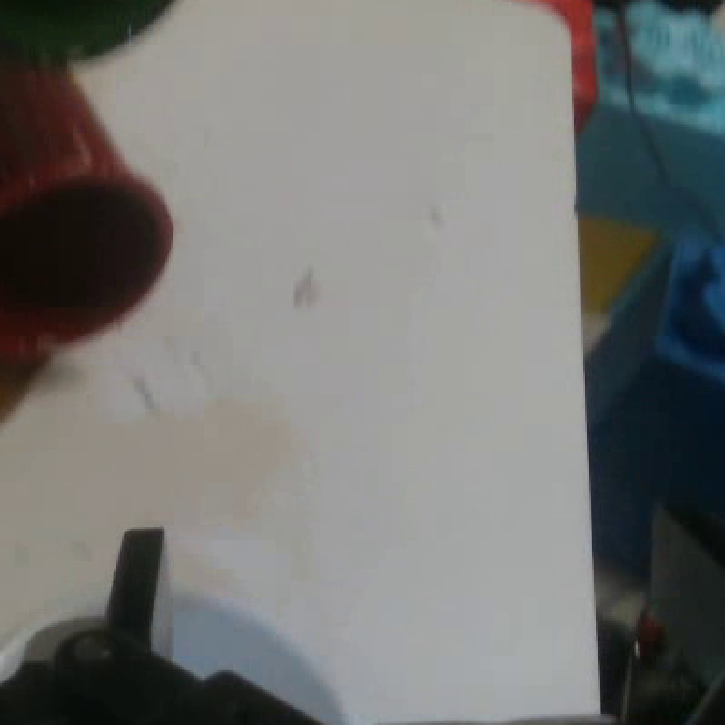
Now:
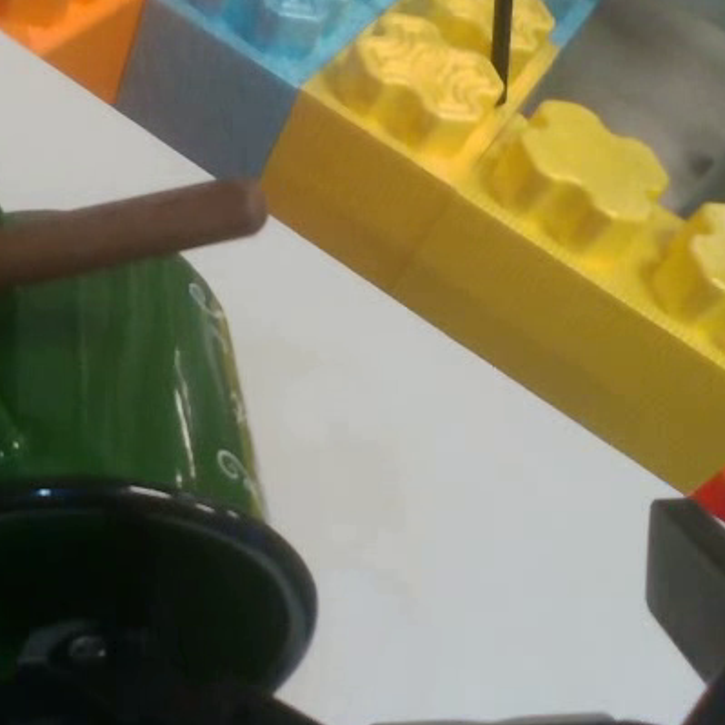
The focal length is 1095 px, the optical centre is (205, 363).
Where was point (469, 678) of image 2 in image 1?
[332, 136]
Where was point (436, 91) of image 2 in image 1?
out of view
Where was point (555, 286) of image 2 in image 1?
out of view
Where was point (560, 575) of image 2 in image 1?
[373, 58]
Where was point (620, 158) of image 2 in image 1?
out of view
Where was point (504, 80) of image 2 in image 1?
out of view
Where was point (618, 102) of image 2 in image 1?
out of view
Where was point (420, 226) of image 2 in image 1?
out of view
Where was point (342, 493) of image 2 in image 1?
[201, 50]
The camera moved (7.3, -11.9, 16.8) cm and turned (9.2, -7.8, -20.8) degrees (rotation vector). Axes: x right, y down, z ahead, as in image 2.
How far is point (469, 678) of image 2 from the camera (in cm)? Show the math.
Same point in image 1: (332, 136)
Lens distortion: small
With the camera's turn undone = (332, 136) rotated by (-9.2, 7.8, 20.8) degrees = (523, 395)
Shift in y = 395 - 678 = -283 px
Pixels from centre = 395 - 363 = 32 px
Depth = (focal length × move down - pixels from centre × move ahead) / shift = (1095 × (-11.9) - 32 × 16.8) / (-283) = (-13030.5 - 537.6) / (-283) = -13568.1 / (-283) = 47.9 cm
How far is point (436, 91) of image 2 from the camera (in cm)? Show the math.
Same point in image 1: out of view, so can't triangulate
Depth ≈ 91.2 cm
